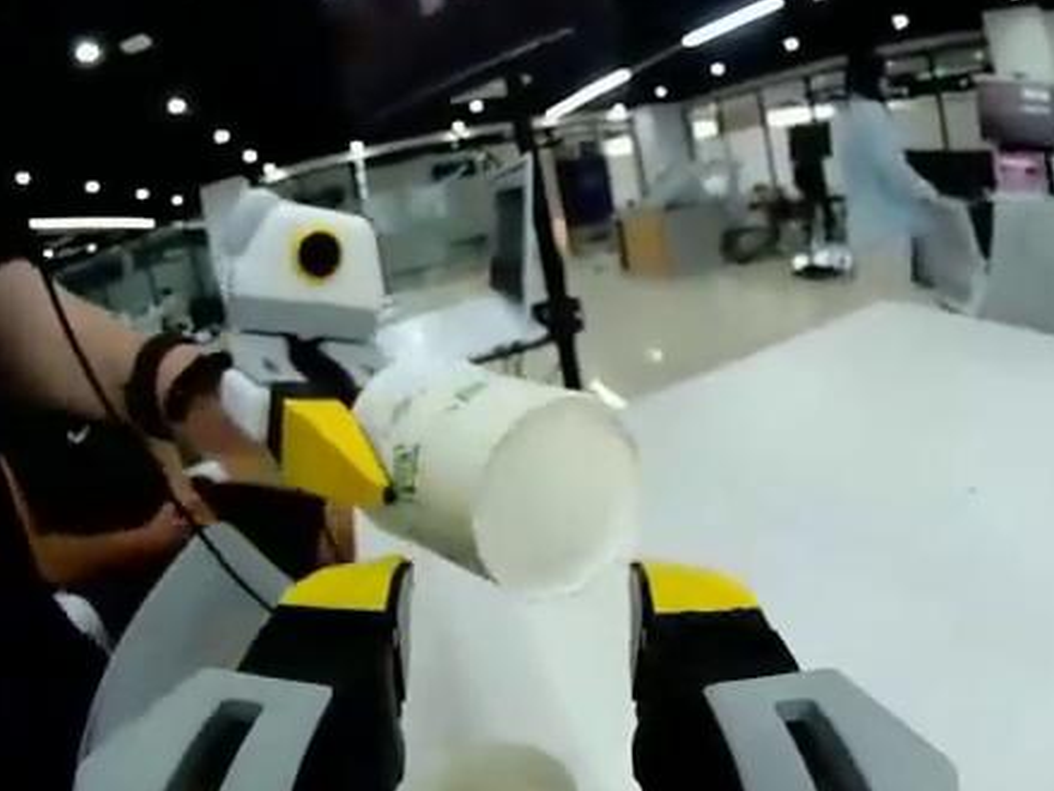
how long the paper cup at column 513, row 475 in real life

7.6 cm

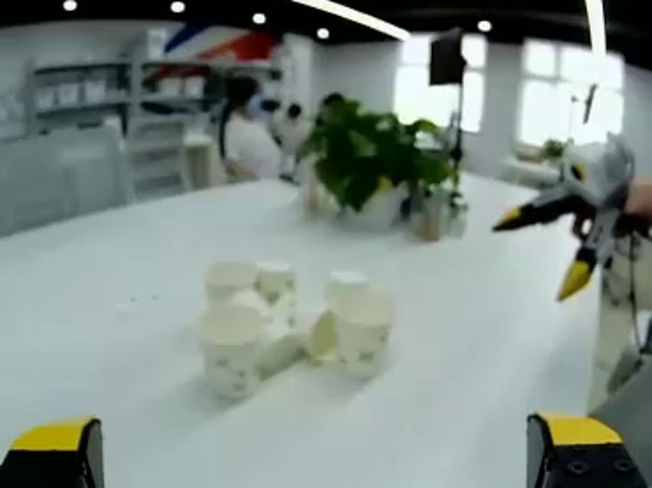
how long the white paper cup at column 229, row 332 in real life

9.6 cm

